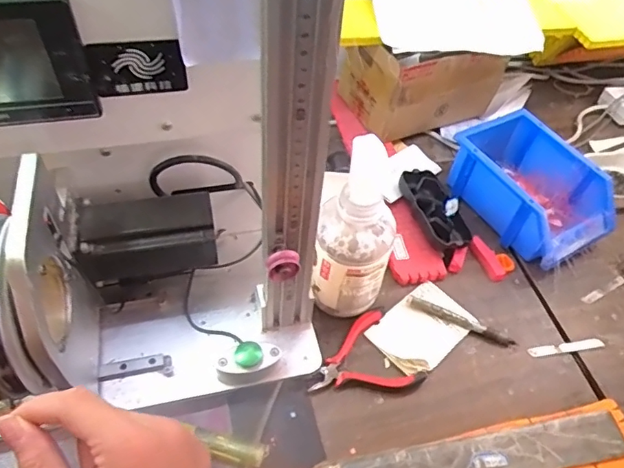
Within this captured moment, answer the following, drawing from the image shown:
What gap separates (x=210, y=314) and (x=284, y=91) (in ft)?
0.905

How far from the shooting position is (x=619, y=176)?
687 mm

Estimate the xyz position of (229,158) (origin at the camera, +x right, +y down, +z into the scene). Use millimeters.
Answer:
(-74, -67, 455)

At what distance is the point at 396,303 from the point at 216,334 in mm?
195

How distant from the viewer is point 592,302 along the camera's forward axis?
0.565 m

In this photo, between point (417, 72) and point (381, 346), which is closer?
point (381, 346)

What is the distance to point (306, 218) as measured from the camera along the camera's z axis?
38.0 centimetres

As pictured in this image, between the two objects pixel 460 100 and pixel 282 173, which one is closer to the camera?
pixel 282 173

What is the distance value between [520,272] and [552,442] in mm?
195

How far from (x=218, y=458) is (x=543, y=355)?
33.6 cm

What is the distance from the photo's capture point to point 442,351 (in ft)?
1.687

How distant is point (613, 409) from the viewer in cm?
47.9

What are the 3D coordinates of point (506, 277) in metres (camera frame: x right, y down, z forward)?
(0.220, 0.049, 0.574)

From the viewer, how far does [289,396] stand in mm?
471

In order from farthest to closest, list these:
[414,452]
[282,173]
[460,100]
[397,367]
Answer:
[460,100] → [397,367] → [414,452] → [282,173]

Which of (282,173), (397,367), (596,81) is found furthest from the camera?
(596,81)

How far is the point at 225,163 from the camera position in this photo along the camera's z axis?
443 mm

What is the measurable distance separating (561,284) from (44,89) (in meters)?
0.537

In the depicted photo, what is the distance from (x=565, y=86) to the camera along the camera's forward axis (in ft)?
2.727

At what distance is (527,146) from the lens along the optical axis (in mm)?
652

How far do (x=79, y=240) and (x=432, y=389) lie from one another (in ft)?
1.132

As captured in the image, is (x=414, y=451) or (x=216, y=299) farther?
(x=216, y=299)

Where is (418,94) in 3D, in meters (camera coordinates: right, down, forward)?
(0.134, -0.176, 0.642)
